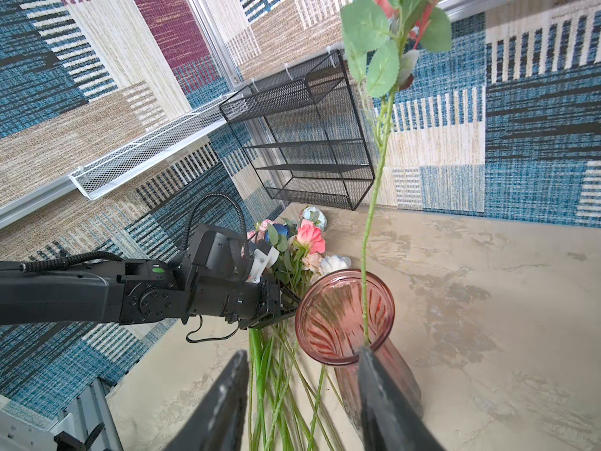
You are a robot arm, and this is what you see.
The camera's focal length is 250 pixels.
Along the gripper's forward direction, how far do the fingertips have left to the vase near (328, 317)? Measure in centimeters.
14.4 cm
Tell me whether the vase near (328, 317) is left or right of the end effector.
right
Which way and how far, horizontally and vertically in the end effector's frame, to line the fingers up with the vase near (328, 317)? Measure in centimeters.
right: 3.0 cm, down: 12.5 cm
